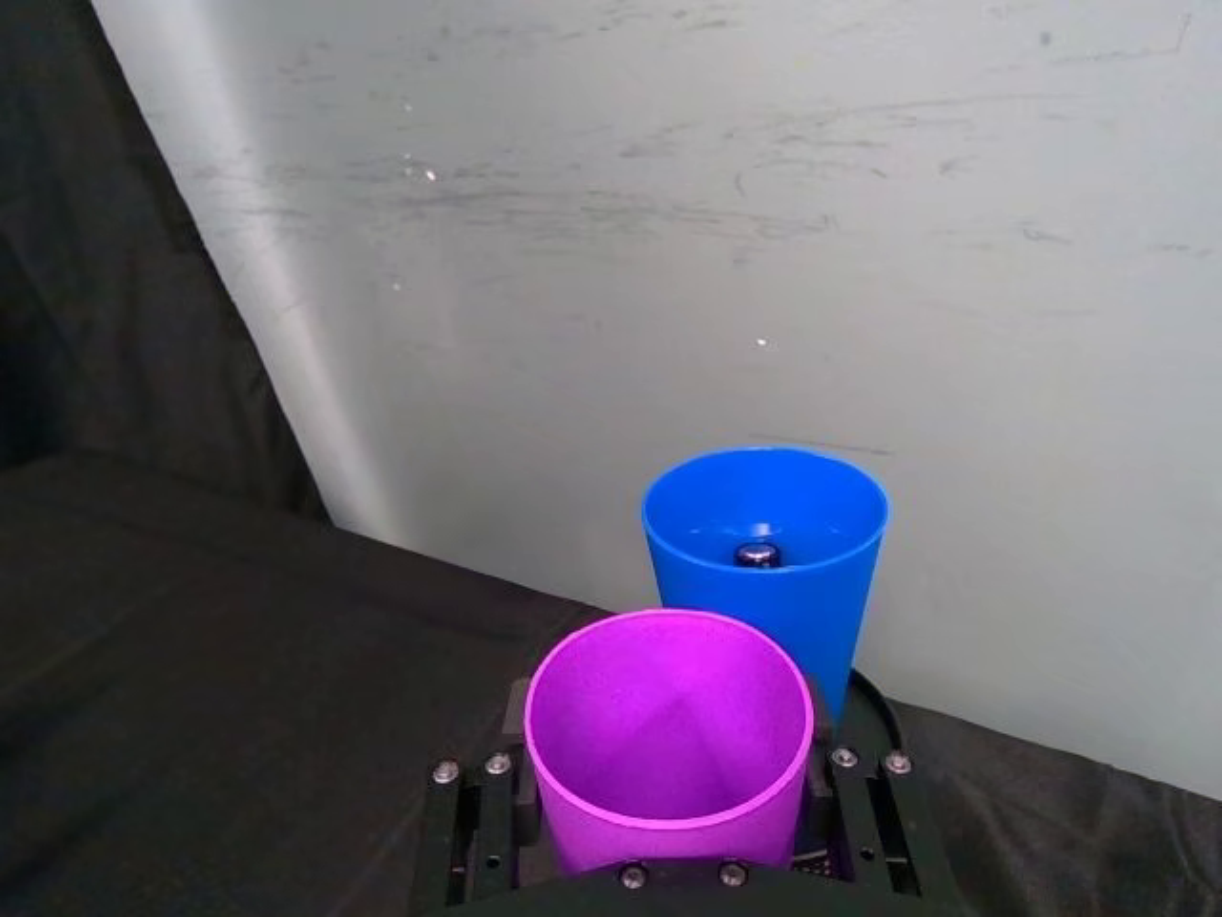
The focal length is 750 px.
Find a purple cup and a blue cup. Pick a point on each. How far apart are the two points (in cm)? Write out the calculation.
Purple cup: pixel (669, 717), depth ≈ 14.5 cm
Blue cup: pixel (799, 501), depth ≈ 23.8 cm
Difference across the image ≈ 6.1 cm
Depth difference = 23.8 - 14.5 = 9.3 cm
Straight-line distance = √(difference across the image² + depth difference²) = √(6.1² + 9.3²) = 11.1 cm
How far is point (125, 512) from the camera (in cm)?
58.5
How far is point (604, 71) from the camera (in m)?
0.565
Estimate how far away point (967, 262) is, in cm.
50.9
